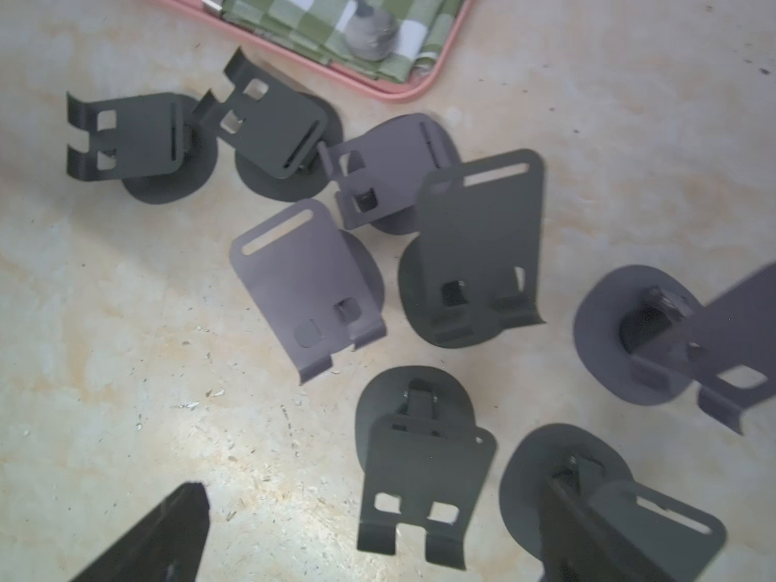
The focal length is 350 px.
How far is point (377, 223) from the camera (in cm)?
25.5
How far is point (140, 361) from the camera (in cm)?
25.9
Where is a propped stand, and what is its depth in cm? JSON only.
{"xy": [467, 272], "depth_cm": 17.7}
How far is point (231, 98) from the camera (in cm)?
25.8
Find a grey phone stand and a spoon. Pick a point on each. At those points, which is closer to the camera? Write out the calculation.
Grey phone stand: at (426, 452), depth ~ 15.9 cm
Spoon: at (371, 28), depth ~ 24.7 cm
Comparison: 15.9 < 24.7
Closer: grey phone stand
